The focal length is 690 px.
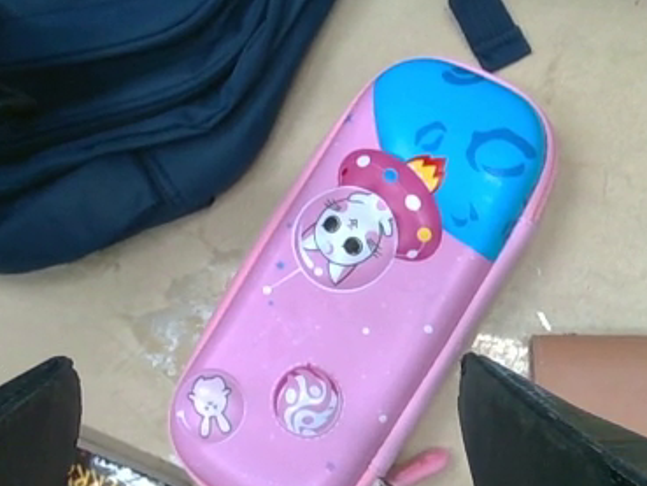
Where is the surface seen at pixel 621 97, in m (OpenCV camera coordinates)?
(0.137, -0.067, 0.333)

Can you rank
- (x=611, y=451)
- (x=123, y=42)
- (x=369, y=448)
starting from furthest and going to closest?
1. (x=123, y=42)
2. (x=369, y=448)
3. (x=611, y=451)

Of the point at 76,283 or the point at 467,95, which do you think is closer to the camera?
the point at 467,95

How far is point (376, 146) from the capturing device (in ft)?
1.013

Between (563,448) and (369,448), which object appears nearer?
(563,448)

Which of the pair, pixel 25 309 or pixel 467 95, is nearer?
pixel 467 95

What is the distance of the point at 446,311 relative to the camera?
11.25 inches

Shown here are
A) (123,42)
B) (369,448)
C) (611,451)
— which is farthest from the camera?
(123,42)

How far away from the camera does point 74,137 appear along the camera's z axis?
0.336 m

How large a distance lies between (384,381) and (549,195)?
120 millimetres

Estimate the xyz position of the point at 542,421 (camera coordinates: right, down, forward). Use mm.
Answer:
(33, 27, 104)

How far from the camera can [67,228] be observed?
33.0 centimetres

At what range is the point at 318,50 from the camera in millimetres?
374

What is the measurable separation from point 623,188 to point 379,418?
0.501ft

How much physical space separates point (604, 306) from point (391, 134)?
0.394 ft

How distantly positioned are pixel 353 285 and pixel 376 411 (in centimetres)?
5.4

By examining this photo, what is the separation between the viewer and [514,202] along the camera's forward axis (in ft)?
0.960

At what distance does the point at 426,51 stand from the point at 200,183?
13.3 centimetres

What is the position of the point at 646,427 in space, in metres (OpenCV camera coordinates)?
(0.128, 0.073, 0.277)

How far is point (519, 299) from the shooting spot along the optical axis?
0.319 metres

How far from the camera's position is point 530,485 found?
107 millimetres

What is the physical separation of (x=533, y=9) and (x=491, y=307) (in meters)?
0.150

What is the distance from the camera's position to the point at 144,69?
34.1cm
